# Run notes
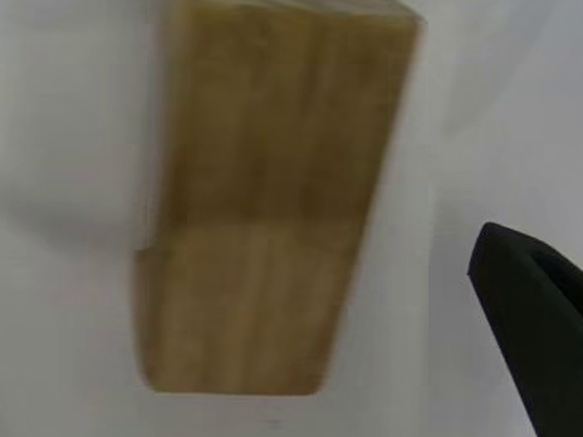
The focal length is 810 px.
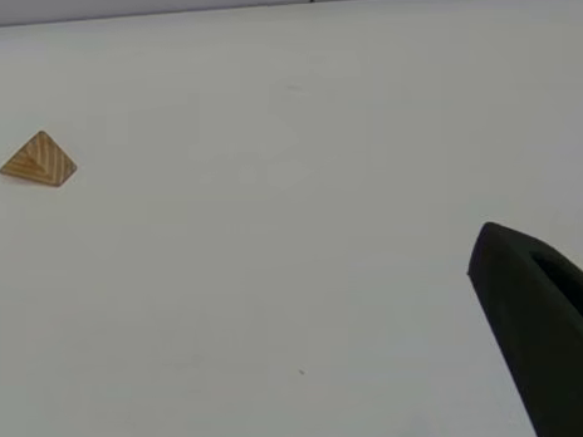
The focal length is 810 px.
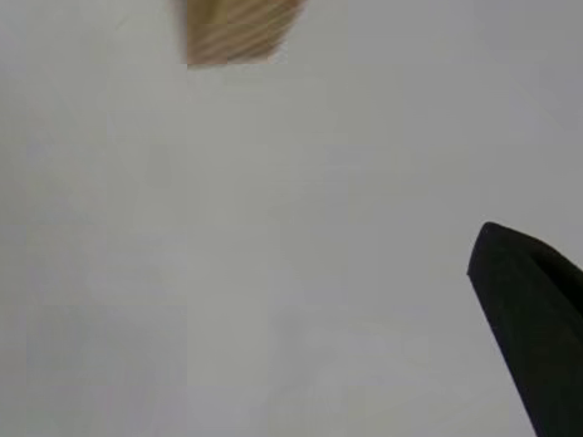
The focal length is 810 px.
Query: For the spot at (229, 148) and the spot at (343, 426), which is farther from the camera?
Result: The spot at (343, 426)
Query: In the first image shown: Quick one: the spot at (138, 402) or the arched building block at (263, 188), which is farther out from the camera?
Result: The spot at (138, 402)
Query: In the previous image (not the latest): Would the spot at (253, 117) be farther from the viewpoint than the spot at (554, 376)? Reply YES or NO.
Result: YES
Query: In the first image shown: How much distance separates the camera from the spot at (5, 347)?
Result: ~15.1cm
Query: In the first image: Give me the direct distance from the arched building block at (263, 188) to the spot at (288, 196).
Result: ~0.4cm
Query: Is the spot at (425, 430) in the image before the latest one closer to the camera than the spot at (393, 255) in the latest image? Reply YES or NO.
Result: NO
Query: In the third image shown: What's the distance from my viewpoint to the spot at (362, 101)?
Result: ~25.9cm
